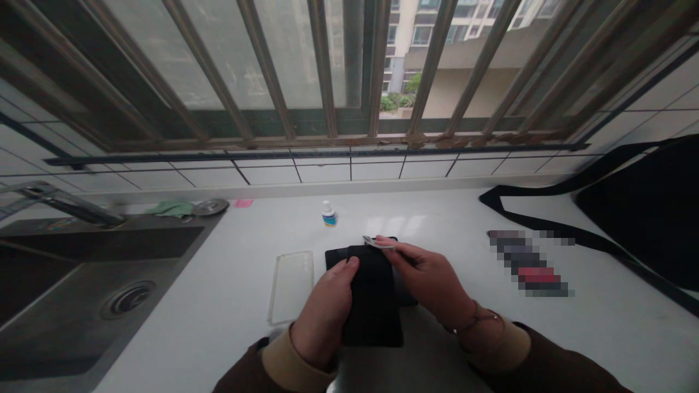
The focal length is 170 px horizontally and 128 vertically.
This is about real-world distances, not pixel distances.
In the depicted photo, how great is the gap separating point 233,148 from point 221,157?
4.5 centimetres

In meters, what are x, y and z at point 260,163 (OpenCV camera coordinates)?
(-0.244, -0.118, 0.452)

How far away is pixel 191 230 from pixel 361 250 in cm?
43.2

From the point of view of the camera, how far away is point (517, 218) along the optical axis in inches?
18.25

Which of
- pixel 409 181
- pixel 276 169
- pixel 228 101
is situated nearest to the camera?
pixel 228 101

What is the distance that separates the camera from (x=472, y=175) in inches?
21.79

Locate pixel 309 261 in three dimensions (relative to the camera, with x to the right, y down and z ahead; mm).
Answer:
(-95, 179, 370)

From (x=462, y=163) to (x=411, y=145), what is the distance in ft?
0.69

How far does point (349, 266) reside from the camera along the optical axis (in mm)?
272

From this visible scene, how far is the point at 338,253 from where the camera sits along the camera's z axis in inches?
14.95

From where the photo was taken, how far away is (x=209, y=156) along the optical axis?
1.398 feet

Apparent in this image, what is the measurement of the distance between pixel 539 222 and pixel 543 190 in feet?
0.79

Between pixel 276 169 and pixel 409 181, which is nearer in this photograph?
pixel 276 169

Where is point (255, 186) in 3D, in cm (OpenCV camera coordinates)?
(-28.8, -4.3, 51.1)

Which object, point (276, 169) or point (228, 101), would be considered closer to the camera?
point (228, 101)

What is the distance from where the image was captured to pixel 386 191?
1.792 ft

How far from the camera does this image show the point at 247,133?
0.41 meters

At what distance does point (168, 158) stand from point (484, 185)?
889mm

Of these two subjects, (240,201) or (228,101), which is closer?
(228,101)

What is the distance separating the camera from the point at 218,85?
33.3 cm

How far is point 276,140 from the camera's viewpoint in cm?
42.2

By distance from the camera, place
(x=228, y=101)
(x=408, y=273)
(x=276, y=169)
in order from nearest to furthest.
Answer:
(x=408, y=273), (x=228, y=101), (x=276, y=169)

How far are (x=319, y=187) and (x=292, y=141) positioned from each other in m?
0.18
